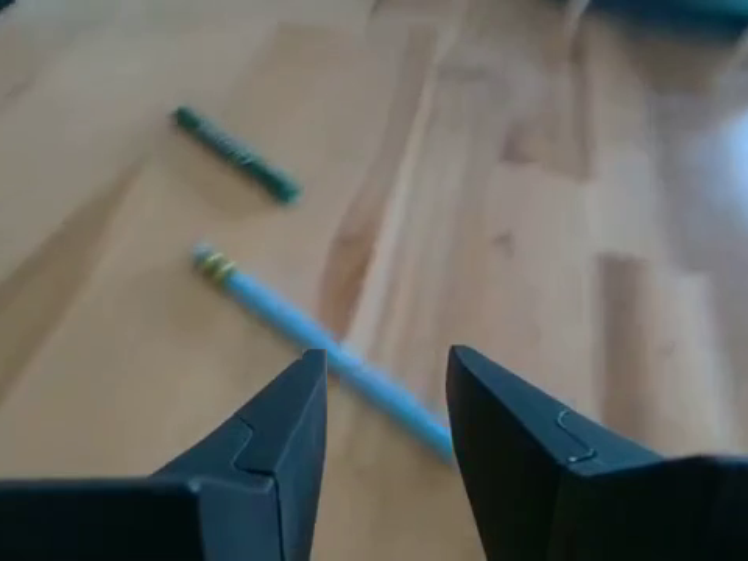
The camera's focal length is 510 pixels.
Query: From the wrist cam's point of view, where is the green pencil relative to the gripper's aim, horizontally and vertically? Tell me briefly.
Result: About 5.4 centimetres left and 3.2 centimetres up.
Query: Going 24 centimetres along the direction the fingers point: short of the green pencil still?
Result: no
